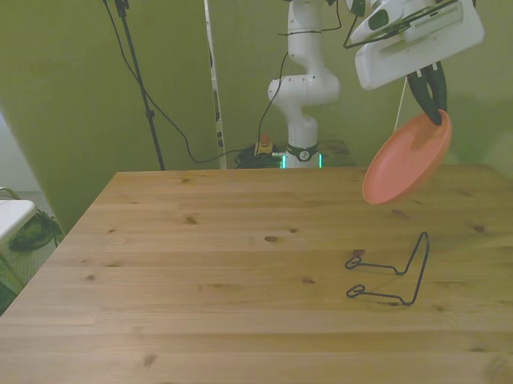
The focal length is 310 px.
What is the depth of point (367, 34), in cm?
47.7
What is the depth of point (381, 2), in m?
0.479
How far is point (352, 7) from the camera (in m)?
0.567
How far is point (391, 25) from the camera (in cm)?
48.3
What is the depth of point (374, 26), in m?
0.472
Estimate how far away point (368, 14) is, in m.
0.578
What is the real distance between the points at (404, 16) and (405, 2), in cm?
1.8
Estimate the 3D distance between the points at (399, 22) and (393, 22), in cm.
1.9
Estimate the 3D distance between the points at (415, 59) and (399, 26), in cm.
5.7
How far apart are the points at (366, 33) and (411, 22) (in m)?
0.070
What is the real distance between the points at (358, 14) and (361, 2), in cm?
4.6
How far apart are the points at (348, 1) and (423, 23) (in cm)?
16.7
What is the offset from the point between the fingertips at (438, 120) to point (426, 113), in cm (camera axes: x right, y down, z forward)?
-2.0, -1.3, 0.4
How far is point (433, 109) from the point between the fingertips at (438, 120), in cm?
2.7
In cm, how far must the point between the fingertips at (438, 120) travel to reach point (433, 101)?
3.7
